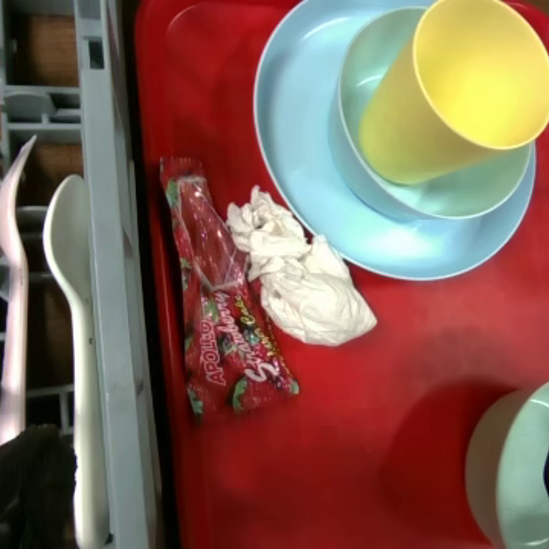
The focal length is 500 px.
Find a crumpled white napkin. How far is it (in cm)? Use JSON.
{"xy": [302, 282], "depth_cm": 23.9}
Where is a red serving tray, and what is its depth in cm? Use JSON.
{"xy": [433, 366], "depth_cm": 29.4}
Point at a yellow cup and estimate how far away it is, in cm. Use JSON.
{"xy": [462, 92], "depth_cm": 24.7}
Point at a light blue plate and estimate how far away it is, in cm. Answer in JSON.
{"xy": [310, 168], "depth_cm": 28.2}
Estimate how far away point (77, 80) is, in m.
0.253
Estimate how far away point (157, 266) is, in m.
0.238
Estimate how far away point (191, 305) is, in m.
0.245
